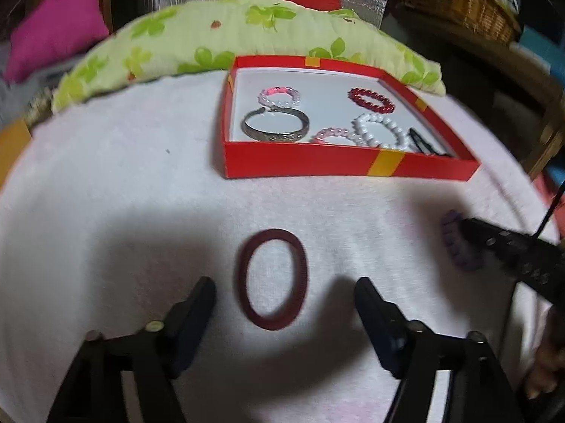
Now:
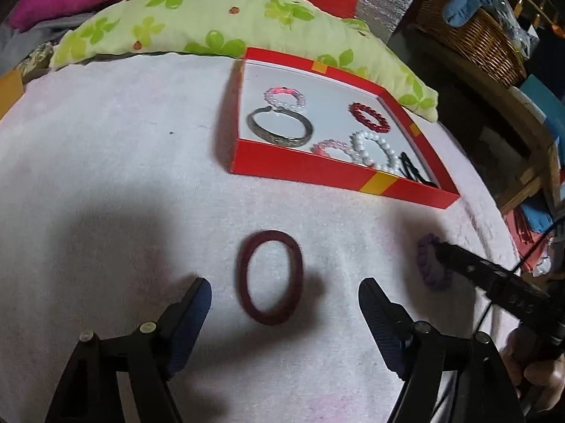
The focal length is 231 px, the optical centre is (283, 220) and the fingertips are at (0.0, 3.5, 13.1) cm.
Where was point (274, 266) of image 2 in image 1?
[276, 266]
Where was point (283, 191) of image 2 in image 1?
[283, 188]
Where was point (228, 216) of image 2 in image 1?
[226, 221]
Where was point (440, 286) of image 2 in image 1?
[472, 266]
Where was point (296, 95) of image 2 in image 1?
[290, 92]
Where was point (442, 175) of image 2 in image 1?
[458, 145]
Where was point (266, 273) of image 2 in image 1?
[268, 274]
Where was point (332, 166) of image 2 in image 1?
[332, 153]
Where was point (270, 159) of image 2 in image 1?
[265, 157]
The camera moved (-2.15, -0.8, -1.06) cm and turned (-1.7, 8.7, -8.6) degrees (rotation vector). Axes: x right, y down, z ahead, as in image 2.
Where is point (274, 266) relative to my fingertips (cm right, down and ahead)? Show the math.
In image 1: (276, 266)
Lens distortion: small
Without the rotation = (276, 266) rotated by (1.7, -8.7, 8.6) degrees = (234, 255)
Shift in x = 234 - 274 = -40 px
Pixels from centre = 234 - 283 = -49 px
Depth = (focal length · move right - pixels from centre · move ahead) / shift = (231 · (-2.15) - (-49) · (-1.06)) / (-40) = (-496.65 - 51.94) / (-40) = -548.59 / (-40) = 13.7 cm
Right of the camera = (x - centre x) · depth / focal length = (274 - 283) · 13.7 / 231 = -0.5 cm
Down from the camera = (y - centre y) · depth / focal length = (266 - 220) · 13.7 / 231 = 2.7 cm
Offset = (right, down, depth) - fingertips = (-0.5, 2.7, 13.7) - (0.0, 3.5, 13.1) = (-0.5, -0.8, 0.6) cm
Between the fingers? maybe
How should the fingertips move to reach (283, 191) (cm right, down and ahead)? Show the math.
In image 1: (283, 188)
Lens distortion: small
Without the rotation = (283, 188) rotated by (1.7, -8.7, 8.6) degrees = (253, 178)
Shift in x = 253 - 283 = -30 px
Pixels from centre = 253 - 283 = -30 px
Depth = (focal length · move right - pixels from centre · move ahead) / shift = (231 · (-2.15) - (-30) · (-1.06)) / (-30) = (-496.65 - 31.8) / (-30) = -528.45 / (-30) = 17.6 cm
Right of the camera = (x - centre x) · depth / focal length = (283 - 283) · 17.6 / 231 = 0.0 cm
Down from the camera = (y - centre y) · depth / focal length = (191 - 220) · 17.6 / 231 = -2.2 cm
Offset = (right, down, depth) - fingertips = (0.0, -2.2, 17.6) - (0.0, 3.5, 13.1) = (0.0, -5.7, 4.5) cm
Between the fingers? no
